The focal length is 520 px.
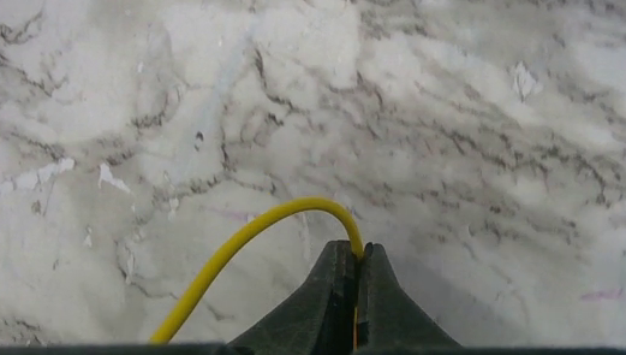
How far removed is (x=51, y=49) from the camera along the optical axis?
0.760ft

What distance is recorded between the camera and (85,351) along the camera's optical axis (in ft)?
0.118

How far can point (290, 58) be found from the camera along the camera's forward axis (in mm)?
183

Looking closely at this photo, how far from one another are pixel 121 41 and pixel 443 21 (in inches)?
5.03

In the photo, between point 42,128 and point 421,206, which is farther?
point 42,128

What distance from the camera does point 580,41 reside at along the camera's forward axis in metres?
0.143

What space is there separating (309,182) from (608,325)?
102 millimetres

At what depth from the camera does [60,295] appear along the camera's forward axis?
22.3 cm

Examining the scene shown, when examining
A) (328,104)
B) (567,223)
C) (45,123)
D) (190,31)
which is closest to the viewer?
(567,223)

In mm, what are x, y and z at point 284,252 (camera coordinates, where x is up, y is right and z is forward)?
(-26, -9, 181)

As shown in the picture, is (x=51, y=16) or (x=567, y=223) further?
(x=51, y=16)

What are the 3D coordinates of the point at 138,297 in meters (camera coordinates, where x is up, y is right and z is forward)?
(-0.046, -0.065, 0.206)

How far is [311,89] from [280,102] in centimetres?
1.2

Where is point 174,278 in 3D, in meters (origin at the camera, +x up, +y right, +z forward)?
(-0.037, -0.050, 0.199)

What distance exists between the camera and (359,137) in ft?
0.561

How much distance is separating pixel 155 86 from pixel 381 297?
143 mm

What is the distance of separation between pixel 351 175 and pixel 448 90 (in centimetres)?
4.1

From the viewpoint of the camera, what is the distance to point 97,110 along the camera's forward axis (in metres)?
0.219

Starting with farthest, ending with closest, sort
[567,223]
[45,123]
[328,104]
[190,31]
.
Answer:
[45,123], [190,31], [328,104], [567,223]

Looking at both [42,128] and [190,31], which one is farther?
[42,128]

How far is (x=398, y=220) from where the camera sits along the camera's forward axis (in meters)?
0.164

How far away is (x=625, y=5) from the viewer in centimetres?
13.9

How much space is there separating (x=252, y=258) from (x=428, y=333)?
0.369ft
